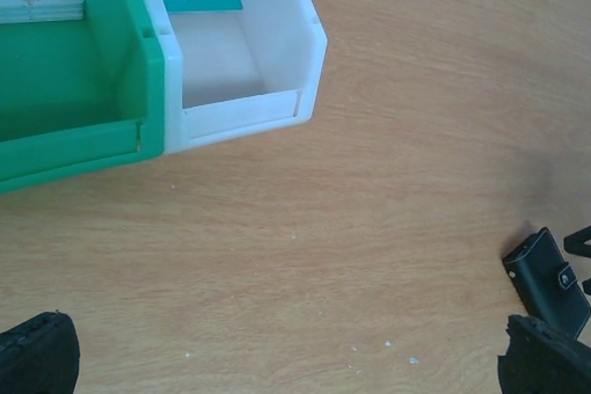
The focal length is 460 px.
Panning which way, right or left, would be a mistake if you want the card holder at (545,281) centred in the shot?
(a) right
(b) left
-> b
To get the card holder at (545,281) more centred, should the arm rotate the camera a bit left?
(a) no
(b) yes
-> a
